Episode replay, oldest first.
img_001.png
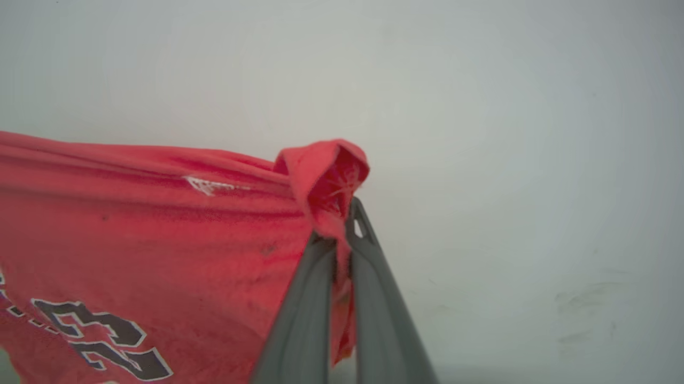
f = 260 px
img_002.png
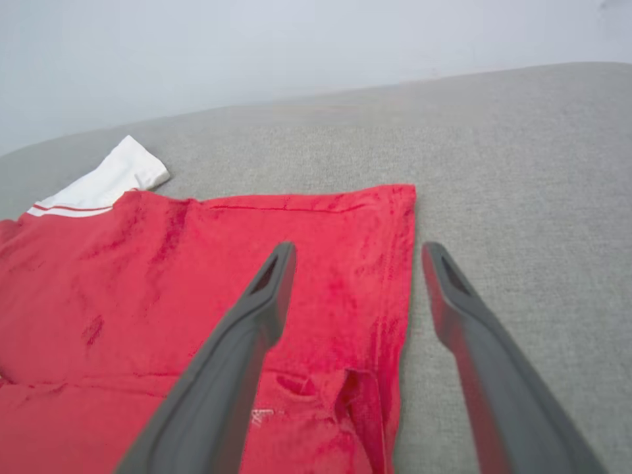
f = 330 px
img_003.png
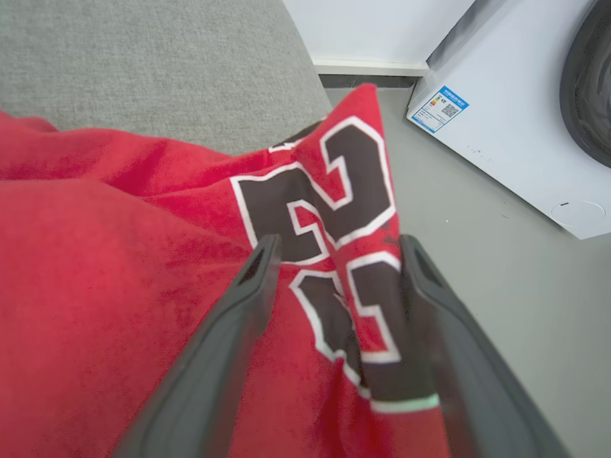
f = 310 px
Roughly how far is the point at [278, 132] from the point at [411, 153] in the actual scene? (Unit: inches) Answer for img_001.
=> 6.2
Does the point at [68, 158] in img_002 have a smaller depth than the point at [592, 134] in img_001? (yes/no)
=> No.
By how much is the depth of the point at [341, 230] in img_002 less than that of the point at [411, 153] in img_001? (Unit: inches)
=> 2.3
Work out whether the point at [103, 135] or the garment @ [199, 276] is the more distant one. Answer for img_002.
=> point at [103, 135]
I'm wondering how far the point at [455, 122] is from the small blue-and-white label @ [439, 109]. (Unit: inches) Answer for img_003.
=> 2.1
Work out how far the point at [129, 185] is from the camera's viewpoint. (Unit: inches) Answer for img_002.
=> 14.6
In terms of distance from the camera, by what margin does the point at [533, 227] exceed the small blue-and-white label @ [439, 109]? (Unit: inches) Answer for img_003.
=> 5.4
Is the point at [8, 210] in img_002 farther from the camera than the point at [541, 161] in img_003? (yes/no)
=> No.
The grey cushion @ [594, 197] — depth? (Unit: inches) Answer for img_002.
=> 8.5
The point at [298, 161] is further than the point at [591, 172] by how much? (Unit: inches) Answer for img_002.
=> 3.9
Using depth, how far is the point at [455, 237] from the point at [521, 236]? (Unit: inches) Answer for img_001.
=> 3.3
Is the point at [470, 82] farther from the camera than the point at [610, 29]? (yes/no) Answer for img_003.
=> Yes.
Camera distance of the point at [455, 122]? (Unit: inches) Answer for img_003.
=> 27.8
